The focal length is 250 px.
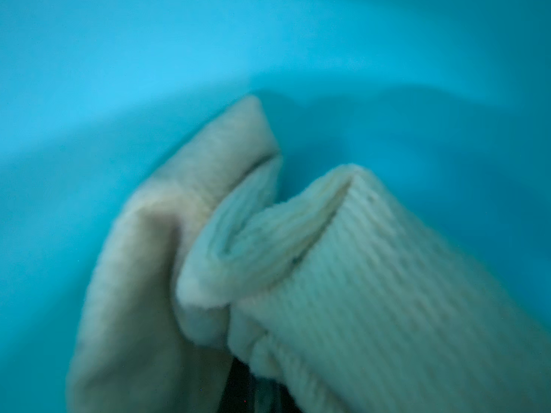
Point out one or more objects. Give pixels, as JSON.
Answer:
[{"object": "pale yellowish-beige ribbed cloth", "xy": [288, 275]}]

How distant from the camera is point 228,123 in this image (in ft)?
0.239

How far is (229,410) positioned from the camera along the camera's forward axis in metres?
0.069

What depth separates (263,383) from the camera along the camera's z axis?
2.96 inches

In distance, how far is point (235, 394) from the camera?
0.074m

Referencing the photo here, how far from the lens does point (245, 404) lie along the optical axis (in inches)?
2.73

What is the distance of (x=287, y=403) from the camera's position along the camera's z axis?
72mm

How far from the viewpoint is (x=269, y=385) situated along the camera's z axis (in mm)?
75
